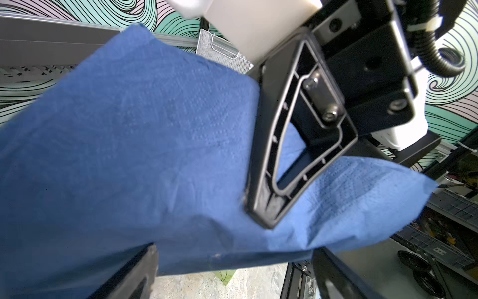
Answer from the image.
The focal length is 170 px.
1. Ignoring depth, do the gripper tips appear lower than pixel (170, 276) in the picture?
No.
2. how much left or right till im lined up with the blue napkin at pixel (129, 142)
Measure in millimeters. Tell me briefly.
For the blue napkin at pixel (129, 142): 42 millimeters left.
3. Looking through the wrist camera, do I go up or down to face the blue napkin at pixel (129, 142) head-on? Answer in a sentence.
Move up in the image.
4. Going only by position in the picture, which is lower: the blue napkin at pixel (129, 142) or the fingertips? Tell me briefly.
In the picture, the fingertips appear lower than the blue napkin at pixel (129, 142).
